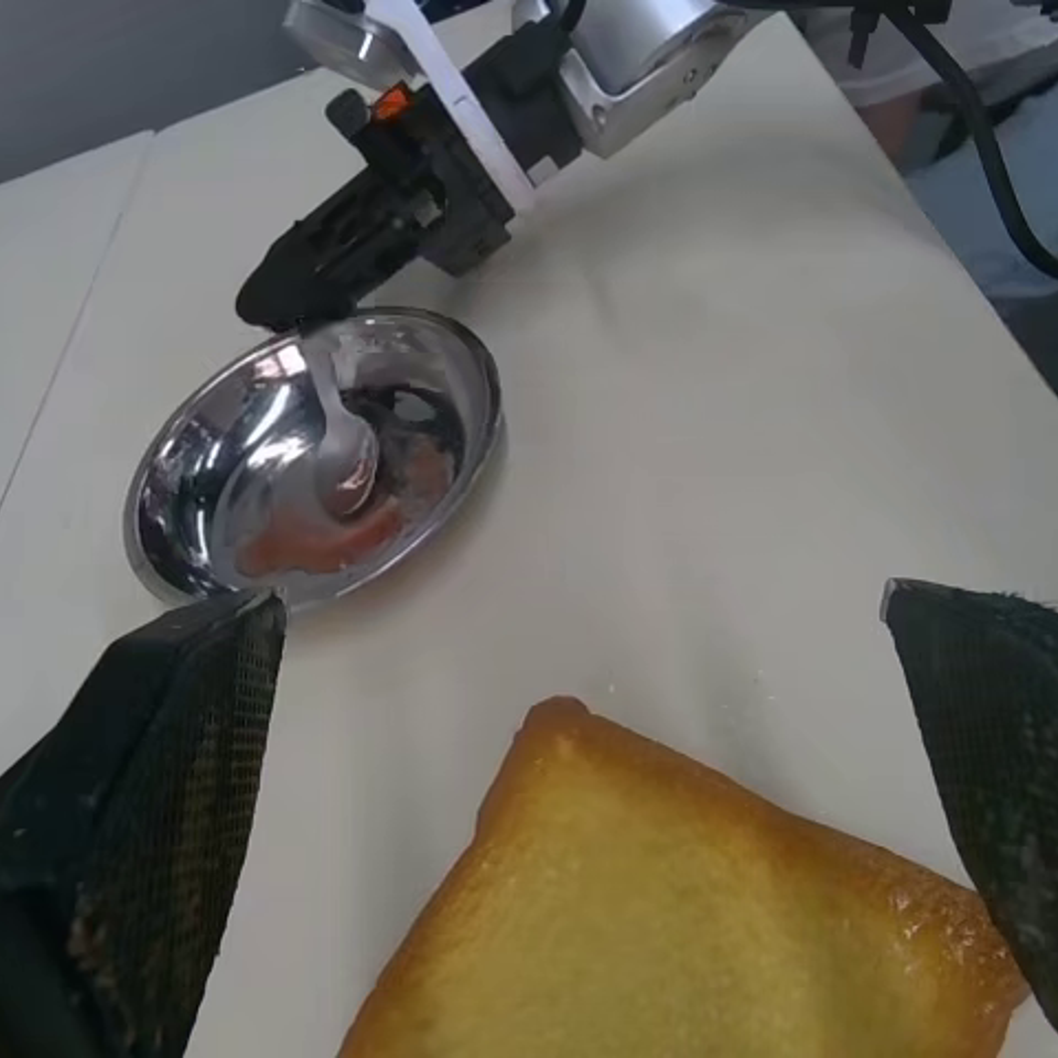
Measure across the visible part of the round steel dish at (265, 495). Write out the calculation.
Real size ≈ 13.8 cm
Opposite edges: (142, 578), (483, 350)
Apparent size = sqrt((483 - 142)^2 + (578 - 350)^2) = 410 px
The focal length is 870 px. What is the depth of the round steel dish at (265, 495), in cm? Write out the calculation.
Distance from the camera = focal length * real size / apparent size = 870 * 13.8 / 410 = 29.3 cm
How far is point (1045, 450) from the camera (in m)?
0.238
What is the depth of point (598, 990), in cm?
17.0
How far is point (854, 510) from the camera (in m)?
0.245
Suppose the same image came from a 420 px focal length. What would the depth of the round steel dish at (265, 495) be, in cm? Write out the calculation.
Distance from the camera = focal length * real size / apparent size = 420 * 13.8 / 410 = 14.1 cm
